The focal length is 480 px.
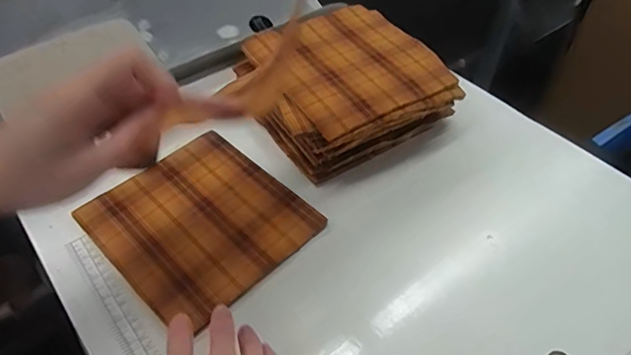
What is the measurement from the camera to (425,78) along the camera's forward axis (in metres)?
0.516

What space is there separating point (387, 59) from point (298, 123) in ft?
0.459

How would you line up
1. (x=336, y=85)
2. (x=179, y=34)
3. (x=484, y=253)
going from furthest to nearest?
(x=179, y=34), (x=336, y=85), (x=484, y=253)

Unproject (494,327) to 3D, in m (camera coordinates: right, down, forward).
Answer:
(0.151, 0.126, 0.405)

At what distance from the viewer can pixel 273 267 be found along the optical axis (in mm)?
437

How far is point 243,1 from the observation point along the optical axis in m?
0.878

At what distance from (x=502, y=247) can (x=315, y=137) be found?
209 mm

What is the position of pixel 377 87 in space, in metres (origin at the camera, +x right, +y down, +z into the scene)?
(0.065, -0.095, 0.506)

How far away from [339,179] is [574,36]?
3.450 feet

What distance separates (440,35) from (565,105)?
50.4 centimetres

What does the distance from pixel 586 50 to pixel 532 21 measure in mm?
521

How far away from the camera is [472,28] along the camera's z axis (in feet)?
5.332

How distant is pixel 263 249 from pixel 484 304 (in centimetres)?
20.2

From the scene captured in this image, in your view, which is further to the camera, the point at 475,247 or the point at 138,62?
the point at 475,247

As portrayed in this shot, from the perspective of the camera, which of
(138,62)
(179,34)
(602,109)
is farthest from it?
(602,109)

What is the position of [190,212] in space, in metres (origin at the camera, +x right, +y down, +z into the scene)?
(-0.123, 0.034, 0.475)

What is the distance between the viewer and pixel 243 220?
470mm

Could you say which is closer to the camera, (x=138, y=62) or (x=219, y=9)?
(x=138, y=62)

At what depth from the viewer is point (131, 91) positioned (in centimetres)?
25.4

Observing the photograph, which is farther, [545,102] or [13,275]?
[545,102]

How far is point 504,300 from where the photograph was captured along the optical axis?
0.423 m

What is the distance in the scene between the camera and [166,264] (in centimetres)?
43.5

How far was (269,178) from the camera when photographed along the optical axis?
0.512 metres
